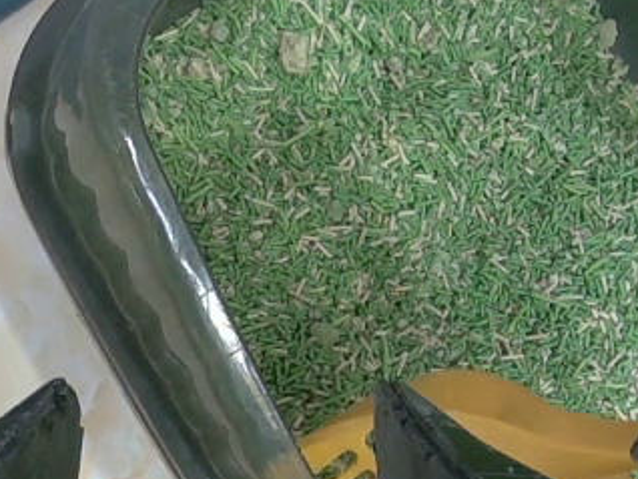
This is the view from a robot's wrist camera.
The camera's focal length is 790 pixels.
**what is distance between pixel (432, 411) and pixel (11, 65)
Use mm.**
about 233 mm

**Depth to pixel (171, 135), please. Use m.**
about 0.27 m

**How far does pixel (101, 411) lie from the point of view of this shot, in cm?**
about 28 cm

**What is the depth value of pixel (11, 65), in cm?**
about 29 cm

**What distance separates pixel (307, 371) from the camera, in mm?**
about 265 mm

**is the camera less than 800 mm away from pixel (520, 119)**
yep

